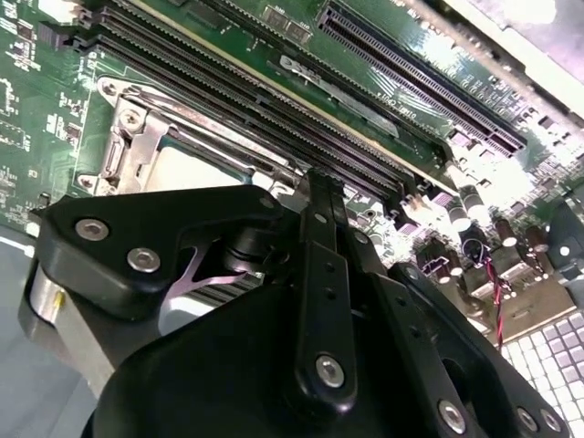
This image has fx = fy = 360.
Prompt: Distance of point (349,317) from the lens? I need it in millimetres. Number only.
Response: 77

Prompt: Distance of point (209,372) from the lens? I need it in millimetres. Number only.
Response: 60

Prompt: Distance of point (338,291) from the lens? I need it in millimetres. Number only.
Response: 83

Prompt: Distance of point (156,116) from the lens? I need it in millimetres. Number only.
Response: 145

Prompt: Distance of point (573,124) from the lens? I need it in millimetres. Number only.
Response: 137

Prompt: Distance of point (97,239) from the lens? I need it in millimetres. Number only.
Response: 71

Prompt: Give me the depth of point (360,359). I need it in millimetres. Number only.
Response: 77

